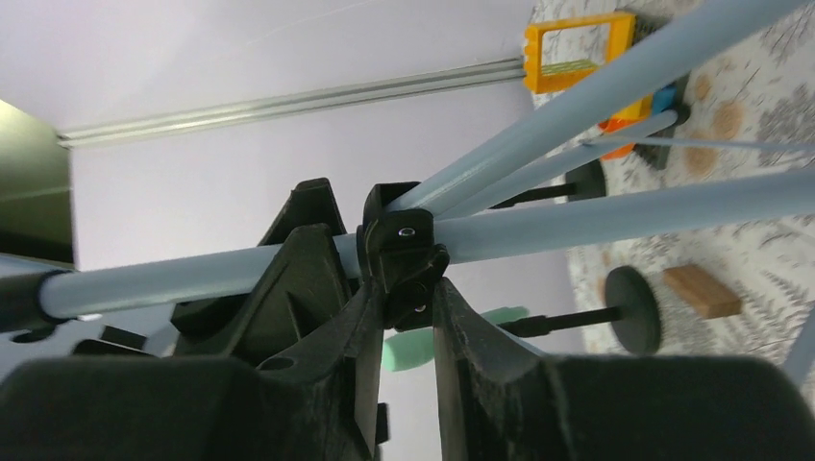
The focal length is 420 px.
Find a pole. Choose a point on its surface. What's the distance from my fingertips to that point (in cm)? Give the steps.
Where the fingertips would meet: pixel (409, 286), depth ≈ 14.9 cm
Pole: pixel (700, 34), depth ≈ 9.8 cm
Forward = object depth - fingertip depth = 9.8 - 14.9 = -5.1 cm
Right of the fingertips ≈ 7.0 cm
Down from the fingertips ≈ -6.7 cm
Total distance = sqrt(forward^2 + right^2 + down^2) = sqrt((-5.1)^2 + 7.0^2 + (-6.7)^2) = 10.9 cm
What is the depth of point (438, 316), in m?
0.130
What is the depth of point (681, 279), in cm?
36.3
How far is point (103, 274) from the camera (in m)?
0.168
